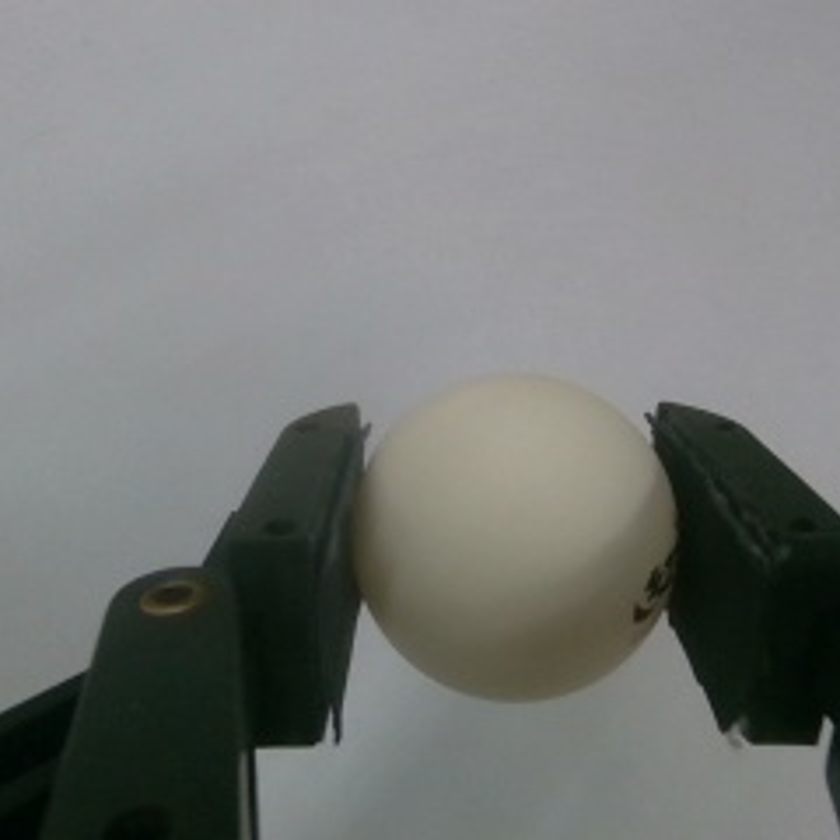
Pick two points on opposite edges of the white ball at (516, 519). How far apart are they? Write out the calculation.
Real span ≈ 3.4 cm
Opposite edges: (516, 376), (516, 701)
Apparent span = 701 − 376 = 325 px
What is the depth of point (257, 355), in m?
0.236
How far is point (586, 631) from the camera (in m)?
0.073
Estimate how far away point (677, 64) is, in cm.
34.4
